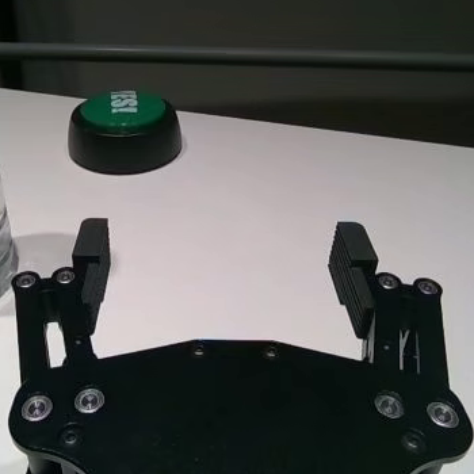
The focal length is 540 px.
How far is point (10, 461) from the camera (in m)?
0.200
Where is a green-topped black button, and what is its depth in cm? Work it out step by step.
Position in the image: (121, 130)
Edge pixels: (69, 132), (179, 132)
Size in pixels = 179 - 69 = 110 px
Real size ≈ 7.9 cm
Distance from the camera = focal length × real size / size in pixels = 540 × 7.9 / 110 = 38.8 cm
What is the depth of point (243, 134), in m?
0.432
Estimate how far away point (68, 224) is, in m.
0.331
